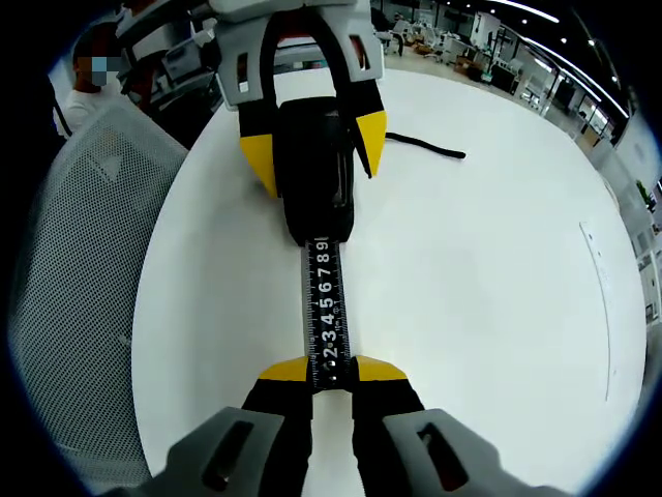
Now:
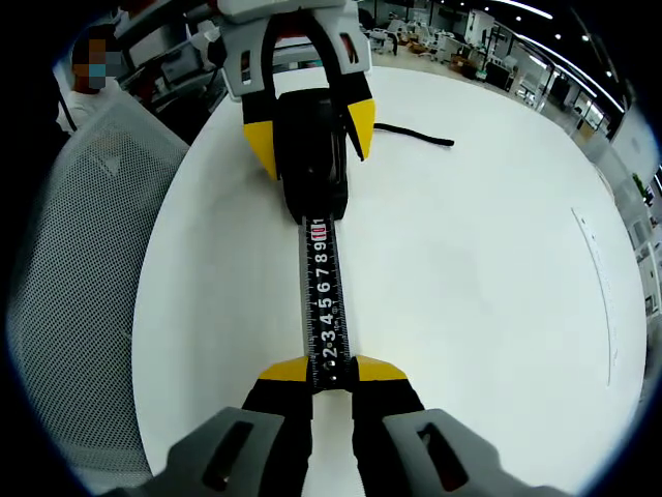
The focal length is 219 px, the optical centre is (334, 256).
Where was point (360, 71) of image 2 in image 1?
[371, 79]
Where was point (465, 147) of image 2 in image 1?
[474, 157]
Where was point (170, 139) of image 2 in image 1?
[168, 144]
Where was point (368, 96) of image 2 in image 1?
[380, 108]
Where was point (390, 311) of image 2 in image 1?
[395, 333]
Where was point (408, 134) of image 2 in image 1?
[418, 144]
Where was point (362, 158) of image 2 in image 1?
[370, 176]
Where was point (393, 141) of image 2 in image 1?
[402, 151]
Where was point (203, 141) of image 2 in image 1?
[203, 144]
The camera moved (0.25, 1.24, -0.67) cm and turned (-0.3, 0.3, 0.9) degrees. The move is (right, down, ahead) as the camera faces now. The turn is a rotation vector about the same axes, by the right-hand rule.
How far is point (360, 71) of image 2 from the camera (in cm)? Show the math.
Match in image 1: (371, 79)
Lens distortion: too large to triangulate
Depth ≈ 10.7 cm
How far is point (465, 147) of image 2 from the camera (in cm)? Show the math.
Match in image 1: (474, 157)
Lens distortion: too large to triangulate
Depth ≈ 21.8 cm
